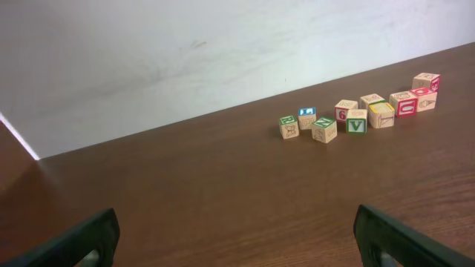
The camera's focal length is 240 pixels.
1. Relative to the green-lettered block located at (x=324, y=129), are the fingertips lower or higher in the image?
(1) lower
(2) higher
1
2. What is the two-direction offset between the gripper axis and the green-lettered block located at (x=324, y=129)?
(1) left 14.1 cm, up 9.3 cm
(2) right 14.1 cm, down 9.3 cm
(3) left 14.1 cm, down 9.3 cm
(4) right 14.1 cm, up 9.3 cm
2
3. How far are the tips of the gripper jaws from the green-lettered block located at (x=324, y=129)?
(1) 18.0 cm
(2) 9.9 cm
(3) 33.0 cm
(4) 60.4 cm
3
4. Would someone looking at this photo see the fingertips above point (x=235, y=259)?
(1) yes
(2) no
1
